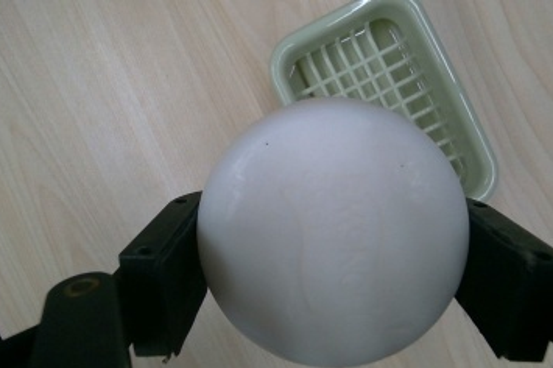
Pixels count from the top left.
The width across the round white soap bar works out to 6.0 centimeters.
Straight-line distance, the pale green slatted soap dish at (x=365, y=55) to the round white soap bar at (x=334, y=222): 14.3 centimeters.
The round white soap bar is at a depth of 7.0 centimeters.
